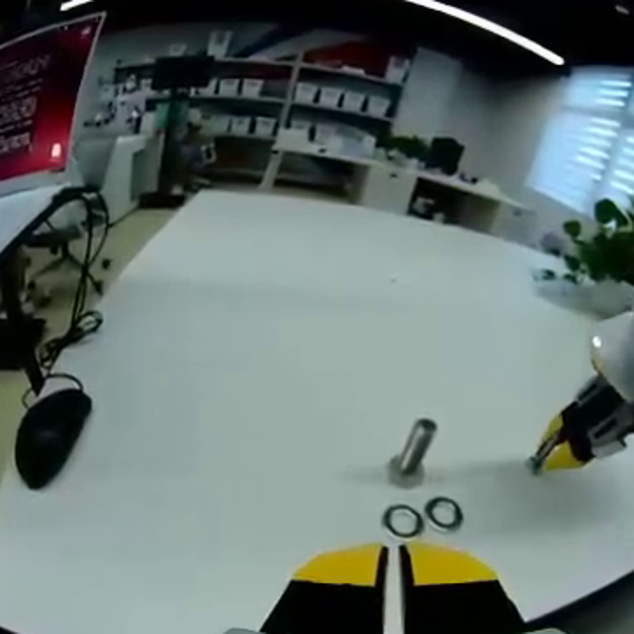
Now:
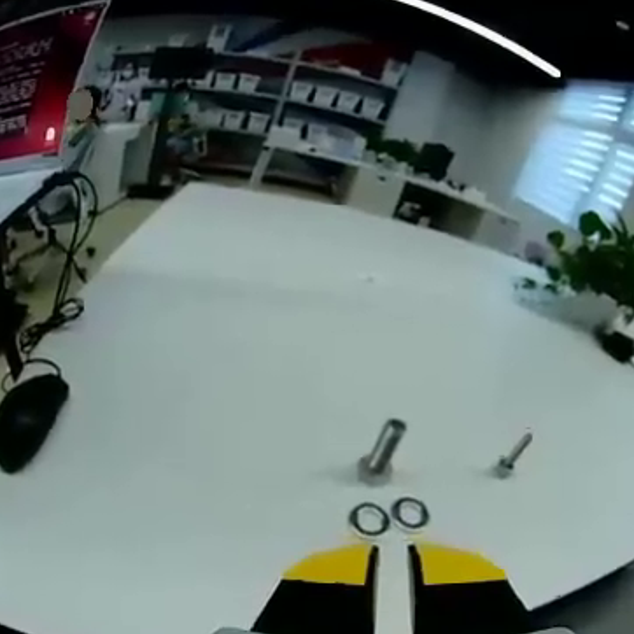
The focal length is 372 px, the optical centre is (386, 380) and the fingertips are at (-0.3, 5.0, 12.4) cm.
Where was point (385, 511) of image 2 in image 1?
[418, 512]
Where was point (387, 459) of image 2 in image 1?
[419, 460]
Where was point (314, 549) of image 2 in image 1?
[324, 549]
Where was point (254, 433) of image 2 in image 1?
[281, 438]
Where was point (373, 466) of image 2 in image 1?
[405, 467]
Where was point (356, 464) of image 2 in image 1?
[386, 466]
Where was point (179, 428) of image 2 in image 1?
[204, 436]
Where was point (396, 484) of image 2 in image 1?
[429, 485]
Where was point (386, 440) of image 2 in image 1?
[416, 441]
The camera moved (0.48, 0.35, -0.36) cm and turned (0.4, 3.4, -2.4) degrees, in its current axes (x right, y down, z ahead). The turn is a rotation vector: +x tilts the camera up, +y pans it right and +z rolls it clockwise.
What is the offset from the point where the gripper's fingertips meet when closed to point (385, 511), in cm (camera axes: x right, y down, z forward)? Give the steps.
Match in image 1: (418, 512)
Lens distortion: small
With the camera's turn undone = (418, 512) rotated by (-0.4, -3.4, 2.4) degrees = (390, 515)
Disparity in x = 390 − 385 = 5 px, too small to triangulate
Depth ≈ 31.6 cm
Right of the camera ≈ -0.1 cm
Down from the camera ≈ 11.7 cm
Offset = (right, down, depth) − fingertips = (-0.1, 11.7, 31.6) − (-0.3, 5.0, 12.4) = (0.2, 6.7, 19.2) cm
Is that point where the fingertips would close? no
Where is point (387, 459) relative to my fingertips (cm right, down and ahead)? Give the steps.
Match in image 1: (419, 460)
Lens distortion: small
With the camera's turn undone = (419, 460) rotated by (-0.4, -3.4, 2.4) degrees = (393, 463)
Disparity in x = 393 − 387 = 6 px, too small to triangulate
Depth ≈ 32.8 cm
Right of the camera = (x − centre x) × depth ÷ focal length = (387 − 386) × 32.8 ÷ 372 = 0.1 cm
Down from the camera = (y − centre y) × depth ÷ focal length = (459 − 380) × 32.8 ÷ 372 = 7.0 cm
Offset = (right, down, depth) − fingertips = (0.1, 7.0, 32.8) − (-0.3, 5.0, 12.4) = (0.4, 2.0, 20.4) cm
Is that point where the fingertips would close? no
